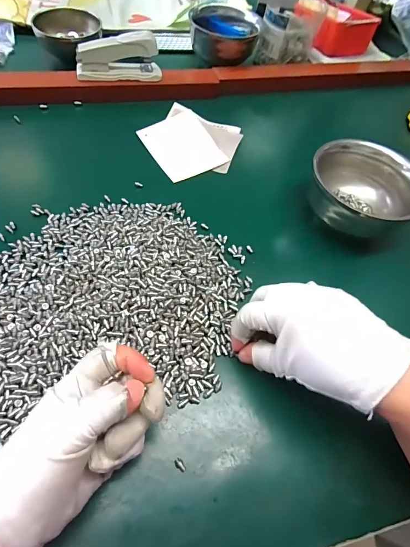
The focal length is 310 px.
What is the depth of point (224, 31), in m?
0.513
